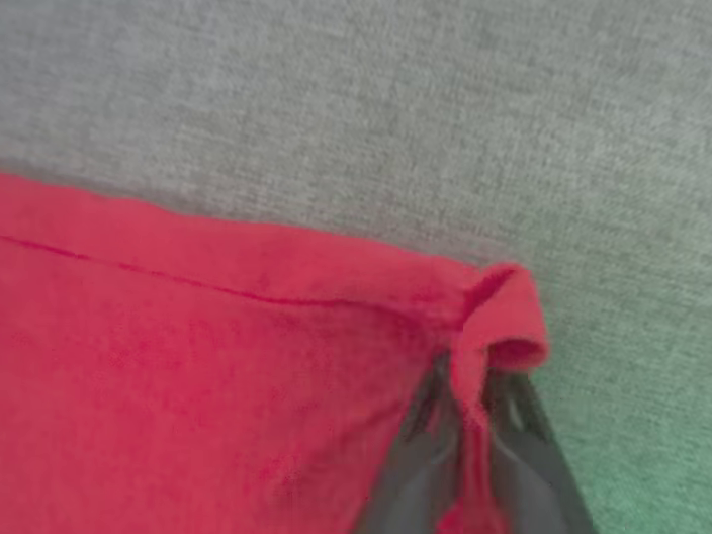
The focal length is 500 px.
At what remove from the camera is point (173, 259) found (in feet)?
0.334

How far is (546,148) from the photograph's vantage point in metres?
0.093

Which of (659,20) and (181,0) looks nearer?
(659,20)

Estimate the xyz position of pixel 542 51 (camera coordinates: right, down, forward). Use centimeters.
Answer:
(3.6, -4.3, 9.3)

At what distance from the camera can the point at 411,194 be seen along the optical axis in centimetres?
9.8

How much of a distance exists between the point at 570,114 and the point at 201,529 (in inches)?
4.20

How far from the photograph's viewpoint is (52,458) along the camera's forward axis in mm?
107

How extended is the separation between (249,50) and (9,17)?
53mm

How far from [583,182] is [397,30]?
4.7 cm

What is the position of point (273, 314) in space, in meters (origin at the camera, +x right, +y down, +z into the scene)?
(-0.015, 0.009, 0.098)

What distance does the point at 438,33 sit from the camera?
9.8cm

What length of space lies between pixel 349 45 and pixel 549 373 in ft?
0.250

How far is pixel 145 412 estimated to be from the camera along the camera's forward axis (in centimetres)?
10.3

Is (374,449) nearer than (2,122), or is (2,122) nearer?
(374,449)

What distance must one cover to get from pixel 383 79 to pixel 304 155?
0.022 metres

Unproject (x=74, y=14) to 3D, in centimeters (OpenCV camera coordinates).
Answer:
(-5.7, -5.2, 11.5)

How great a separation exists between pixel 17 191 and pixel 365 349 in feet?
0.242

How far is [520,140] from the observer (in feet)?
0.308

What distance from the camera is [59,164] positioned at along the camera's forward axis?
114 mm

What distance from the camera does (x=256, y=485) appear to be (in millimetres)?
98

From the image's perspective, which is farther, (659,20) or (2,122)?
(2,122)
